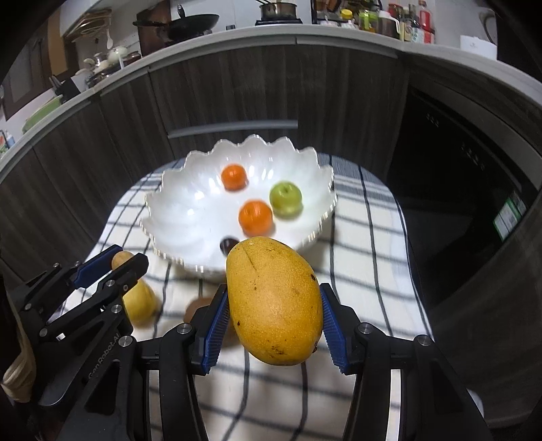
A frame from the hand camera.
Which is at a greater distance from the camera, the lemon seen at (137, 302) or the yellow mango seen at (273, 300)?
the lemon
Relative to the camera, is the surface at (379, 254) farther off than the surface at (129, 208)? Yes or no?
no
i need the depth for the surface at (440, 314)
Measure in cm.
38.3 centimetres
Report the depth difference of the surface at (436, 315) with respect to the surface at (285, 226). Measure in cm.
9.2 centimetres
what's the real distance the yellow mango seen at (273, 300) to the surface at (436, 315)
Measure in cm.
56.3 centimetres
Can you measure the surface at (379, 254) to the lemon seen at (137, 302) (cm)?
32.3 centimetres
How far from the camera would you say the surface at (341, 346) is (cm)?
6.7 centimetres
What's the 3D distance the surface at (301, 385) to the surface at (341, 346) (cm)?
15.7 centimetres
